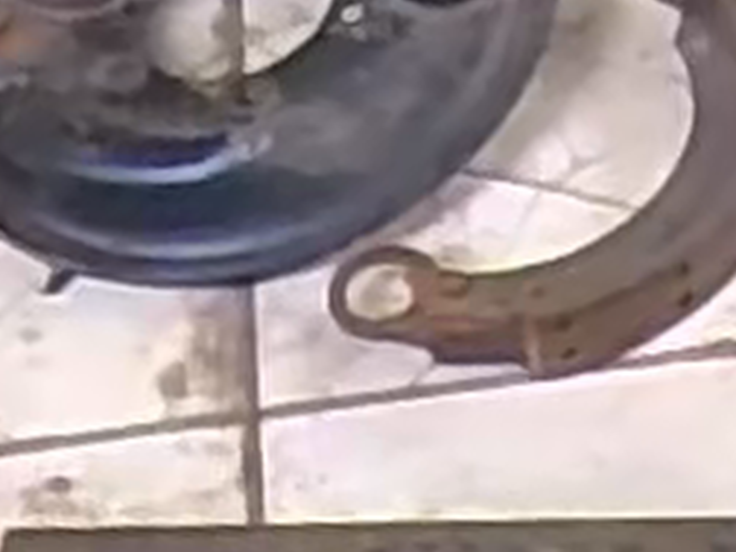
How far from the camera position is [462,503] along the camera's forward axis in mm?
837

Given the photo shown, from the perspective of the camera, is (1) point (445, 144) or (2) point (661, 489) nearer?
(2) point (661, 489)

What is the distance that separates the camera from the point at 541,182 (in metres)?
0.92

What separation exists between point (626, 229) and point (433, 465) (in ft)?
0.40

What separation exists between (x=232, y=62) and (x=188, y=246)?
10.7cm

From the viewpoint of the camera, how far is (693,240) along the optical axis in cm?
86.5

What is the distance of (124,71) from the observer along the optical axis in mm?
947

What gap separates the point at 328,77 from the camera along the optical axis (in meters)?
0.92

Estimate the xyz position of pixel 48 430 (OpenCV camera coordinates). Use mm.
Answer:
(-119, 58, 878)

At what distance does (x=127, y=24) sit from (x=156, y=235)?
10.8cm

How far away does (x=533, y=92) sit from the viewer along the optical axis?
0.95 metres

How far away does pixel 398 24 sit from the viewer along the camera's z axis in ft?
3.01

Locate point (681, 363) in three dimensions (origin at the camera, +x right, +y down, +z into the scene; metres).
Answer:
(0.118, 0.033, 0.859)

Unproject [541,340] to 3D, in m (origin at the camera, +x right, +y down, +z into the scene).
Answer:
(0.064, 0.024, 0.842)

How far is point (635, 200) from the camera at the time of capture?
0.90 metres

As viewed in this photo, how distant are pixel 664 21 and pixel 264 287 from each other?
0.20 meters

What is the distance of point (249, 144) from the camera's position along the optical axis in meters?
0.90

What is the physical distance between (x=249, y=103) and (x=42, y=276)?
0.11 m

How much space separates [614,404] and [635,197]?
3.62 inches
